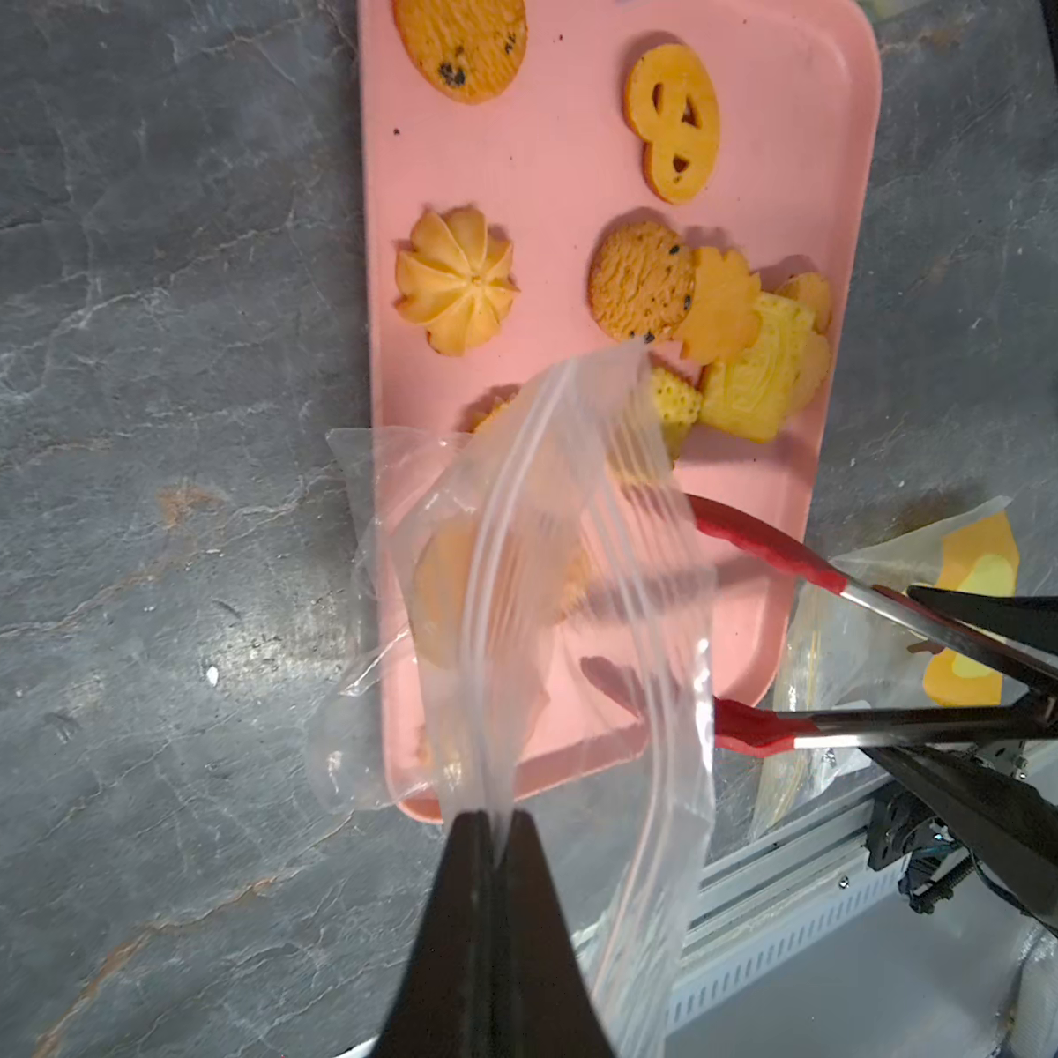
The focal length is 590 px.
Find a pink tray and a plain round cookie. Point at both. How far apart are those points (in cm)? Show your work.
Pink tray: at (538, 156), depth ≈ 20.3 cm
Plain round cookie: at (644, 262), depth ≈ 21.8 cm
Difference across the image ≈ 4.9 cm
Depth difference = 21.8 − 20.3 = 1.5 cm
Distance = √(difference across the image² + depth difference²) = √(4.9² + 1.5²) = 5.1 cm
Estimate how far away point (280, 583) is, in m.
0.206
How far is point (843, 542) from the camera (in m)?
0.343
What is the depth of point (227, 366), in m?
0.181
